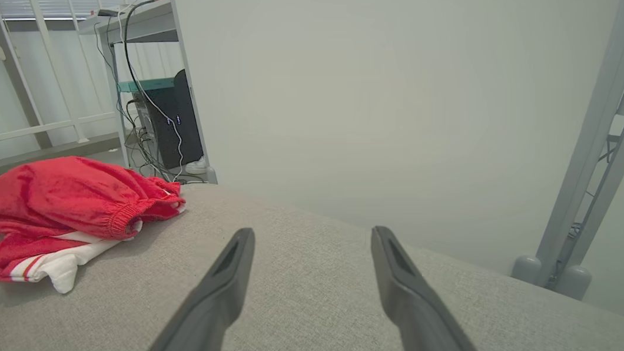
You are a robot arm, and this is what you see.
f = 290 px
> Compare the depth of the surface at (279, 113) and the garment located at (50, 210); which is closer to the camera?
the garment located at (50, 210)
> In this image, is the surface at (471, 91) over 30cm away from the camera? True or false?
true
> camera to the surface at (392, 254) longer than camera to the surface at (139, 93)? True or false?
false
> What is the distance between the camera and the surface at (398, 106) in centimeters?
57.5cm
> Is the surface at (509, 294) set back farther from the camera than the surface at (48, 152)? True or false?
false
